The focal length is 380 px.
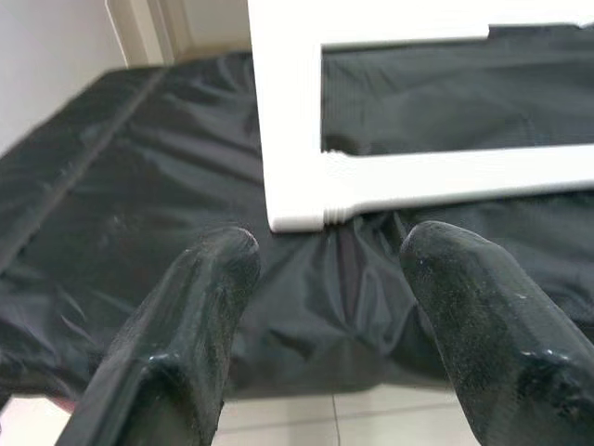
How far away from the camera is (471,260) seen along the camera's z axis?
7.4cm

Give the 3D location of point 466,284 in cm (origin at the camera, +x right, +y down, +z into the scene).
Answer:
(3.1, 1.2, 7.1)

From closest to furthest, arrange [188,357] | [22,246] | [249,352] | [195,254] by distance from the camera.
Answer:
[188,357]
[195,254]
[249,352]
[22,246]

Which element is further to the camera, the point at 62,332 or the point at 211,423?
the point at 62,332

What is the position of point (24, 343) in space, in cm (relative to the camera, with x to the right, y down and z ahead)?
(-17.5, 7.6, 23.9)

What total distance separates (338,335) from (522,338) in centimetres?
17.7

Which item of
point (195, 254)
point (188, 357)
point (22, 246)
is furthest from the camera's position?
point (22, 246)

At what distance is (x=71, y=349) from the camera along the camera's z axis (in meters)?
0.23

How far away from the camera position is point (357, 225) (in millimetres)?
279

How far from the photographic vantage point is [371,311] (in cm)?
23.7

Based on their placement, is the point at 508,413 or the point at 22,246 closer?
the point at 508,413

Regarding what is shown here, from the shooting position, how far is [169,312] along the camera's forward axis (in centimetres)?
6.3

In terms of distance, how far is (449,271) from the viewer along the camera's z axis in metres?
0.08

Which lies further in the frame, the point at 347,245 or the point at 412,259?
the point at 347,245

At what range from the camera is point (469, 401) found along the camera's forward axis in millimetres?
71

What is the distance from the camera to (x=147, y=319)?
0.206 ft

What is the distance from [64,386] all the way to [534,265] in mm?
316

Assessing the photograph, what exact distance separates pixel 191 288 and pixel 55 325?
23.2 centimetres

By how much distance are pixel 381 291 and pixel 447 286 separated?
0.565 ft

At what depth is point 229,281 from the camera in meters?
0.08

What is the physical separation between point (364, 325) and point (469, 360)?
16.4cm

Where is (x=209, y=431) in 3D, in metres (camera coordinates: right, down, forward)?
(-0.017, 0.039, 0.070)
